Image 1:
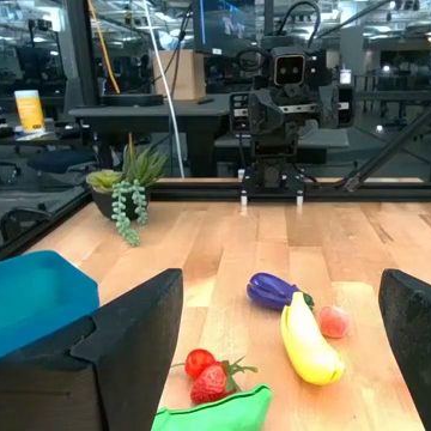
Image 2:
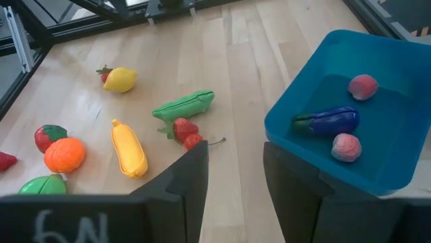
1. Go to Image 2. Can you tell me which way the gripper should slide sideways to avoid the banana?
right
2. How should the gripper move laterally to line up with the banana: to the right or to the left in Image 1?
right
